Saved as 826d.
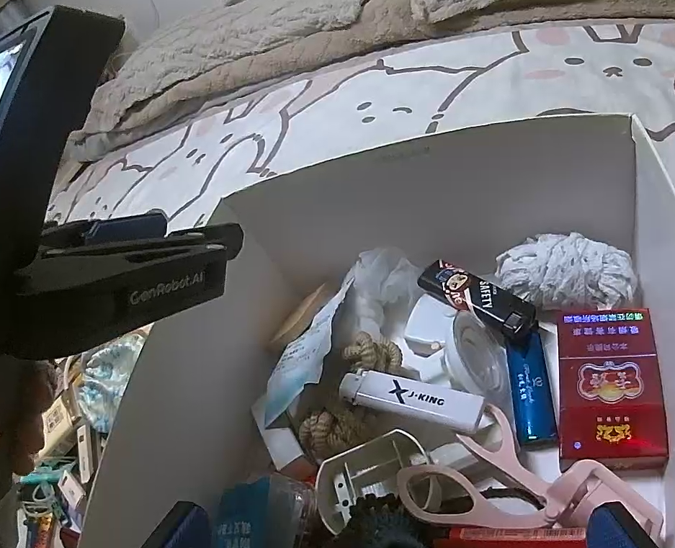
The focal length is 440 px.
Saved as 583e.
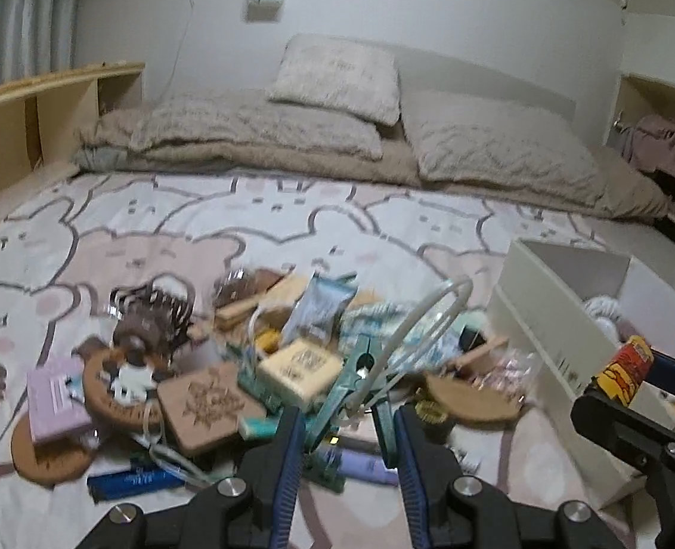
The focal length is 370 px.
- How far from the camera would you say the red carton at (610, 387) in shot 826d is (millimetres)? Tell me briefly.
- 185mm, roughly.
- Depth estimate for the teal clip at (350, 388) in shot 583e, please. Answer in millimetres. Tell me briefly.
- The teal clip at (350, 388) in shot 583e sits about 127mm away.
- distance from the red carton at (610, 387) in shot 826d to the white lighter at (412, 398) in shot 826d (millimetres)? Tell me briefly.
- 102mm
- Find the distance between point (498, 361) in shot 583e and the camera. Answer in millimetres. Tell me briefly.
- I'd say 337mm.
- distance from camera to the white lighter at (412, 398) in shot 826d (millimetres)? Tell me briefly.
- Estimated at 215mm.
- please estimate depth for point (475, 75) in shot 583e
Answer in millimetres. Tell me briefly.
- It's roughly 1184mm from the lens.
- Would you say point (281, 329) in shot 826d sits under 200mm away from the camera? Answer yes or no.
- no
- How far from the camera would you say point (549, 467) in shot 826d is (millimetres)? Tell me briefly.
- 193mm or so.
